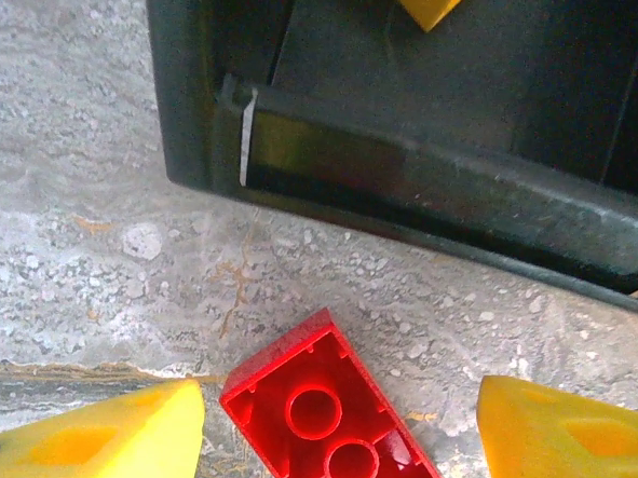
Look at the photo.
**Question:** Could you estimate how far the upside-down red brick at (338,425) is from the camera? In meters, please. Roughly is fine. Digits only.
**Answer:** 0.10

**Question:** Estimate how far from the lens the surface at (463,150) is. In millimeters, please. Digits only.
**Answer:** 75

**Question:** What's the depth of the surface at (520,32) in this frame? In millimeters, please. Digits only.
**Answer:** 117

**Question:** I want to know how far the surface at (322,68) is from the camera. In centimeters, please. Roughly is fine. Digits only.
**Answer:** 11

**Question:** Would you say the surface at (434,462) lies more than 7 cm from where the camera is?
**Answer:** yes

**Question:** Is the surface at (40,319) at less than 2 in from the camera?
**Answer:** no

